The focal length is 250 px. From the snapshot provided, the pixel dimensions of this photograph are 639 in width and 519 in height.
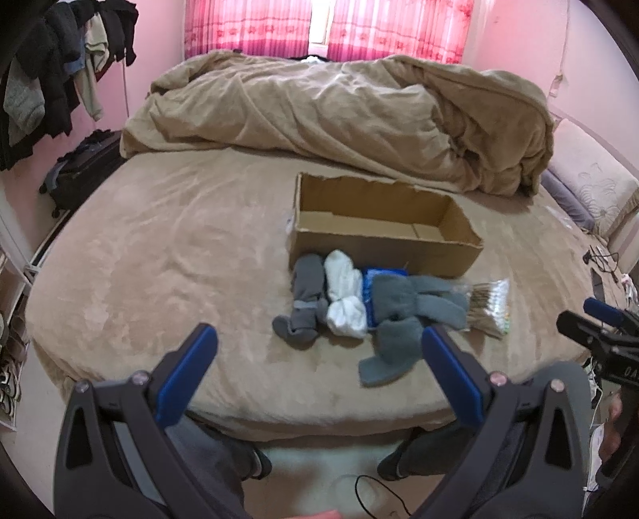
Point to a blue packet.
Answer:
[383,274]

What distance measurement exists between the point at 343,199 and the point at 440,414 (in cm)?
33.9

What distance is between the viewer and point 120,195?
36.1 centimetres

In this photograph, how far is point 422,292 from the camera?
24.4 cm

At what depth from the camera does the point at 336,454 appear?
0.519m

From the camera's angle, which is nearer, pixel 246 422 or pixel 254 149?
pixel 246 422

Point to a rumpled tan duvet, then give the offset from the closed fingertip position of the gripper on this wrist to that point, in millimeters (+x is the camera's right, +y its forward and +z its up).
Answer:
[340,116], offset (47, 317, 329)

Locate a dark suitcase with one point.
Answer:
(84, 172)

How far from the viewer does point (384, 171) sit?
49.4 cm

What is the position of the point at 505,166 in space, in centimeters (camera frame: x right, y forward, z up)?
(49.1, 46.7, 24.0)

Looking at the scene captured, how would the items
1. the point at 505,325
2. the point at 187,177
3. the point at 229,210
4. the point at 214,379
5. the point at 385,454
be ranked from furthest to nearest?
the point at 385,454
the point at 187,177
the point at 229,210
the point at 505,325
the point at 214,379

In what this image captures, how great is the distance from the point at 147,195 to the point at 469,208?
26.81 inches

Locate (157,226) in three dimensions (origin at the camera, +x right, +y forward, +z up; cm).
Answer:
(-24.6, 31.8, 4.9)

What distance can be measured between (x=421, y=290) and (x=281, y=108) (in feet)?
1.496

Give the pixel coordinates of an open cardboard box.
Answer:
[383, 236]

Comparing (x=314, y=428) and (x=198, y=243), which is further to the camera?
(x=198, y=243)

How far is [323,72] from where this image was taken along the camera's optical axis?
57.0cm

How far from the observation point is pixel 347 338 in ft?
0.826

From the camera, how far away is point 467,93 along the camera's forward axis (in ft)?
1.214

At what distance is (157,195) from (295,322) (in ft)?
1.152

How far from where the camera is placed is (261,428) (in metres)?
0.229
